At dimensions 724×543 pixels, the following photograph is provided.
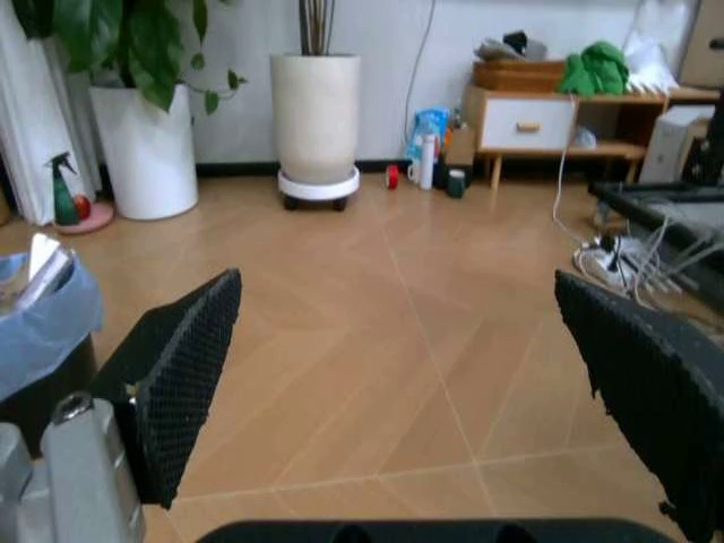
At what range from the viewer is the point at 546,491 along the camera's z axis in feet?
2.318

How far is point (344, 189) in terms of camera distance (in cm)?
167.4

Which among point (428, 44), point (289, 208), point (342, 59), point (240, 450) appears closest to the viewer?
point (240, 450)

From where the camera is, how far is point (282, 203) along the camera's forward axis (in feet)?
5.867

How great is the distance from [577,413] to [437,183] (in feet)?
4.222

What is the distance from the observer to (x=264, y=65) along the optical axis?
1.924 m

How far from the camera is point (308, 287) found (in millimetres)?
1215

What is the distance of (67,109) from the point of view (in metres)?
1.521

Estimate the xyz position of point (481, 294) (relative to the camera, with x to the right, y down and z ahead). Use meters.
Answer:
(0.406, 0.053, 1.215)

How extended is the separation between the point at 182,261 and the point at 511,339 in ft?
3.719

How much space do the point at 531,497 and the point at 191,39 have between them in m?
2.020

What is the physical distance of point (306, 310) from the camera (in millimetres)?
1119

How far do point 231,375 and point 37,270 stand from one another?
41.9 cm

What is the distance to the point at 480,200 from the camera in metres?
1.871

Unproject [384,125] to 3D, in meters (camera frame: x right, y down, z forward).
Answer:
(0.142, -0.643, 2.106)

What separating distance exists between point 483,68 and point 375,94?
585 mm

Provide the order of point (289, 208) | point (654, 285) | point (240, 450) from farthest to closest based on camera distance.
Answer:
point (289, 208), point (654, 285), point (240, 450)

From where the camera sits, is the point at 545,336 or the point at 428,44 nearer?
the point at 545,336

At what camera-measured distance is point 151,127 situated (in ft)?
4.817

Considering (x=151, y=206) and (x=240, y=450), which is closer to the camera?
(x=240, y=450)

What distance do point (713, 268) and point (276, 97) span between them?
163.1 cm

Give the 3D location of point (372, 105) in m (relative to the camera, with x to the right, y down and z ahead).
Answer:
(0.075, -0.712, 2.063)

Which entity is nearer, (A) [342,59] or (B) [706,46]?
(A) [342,59]
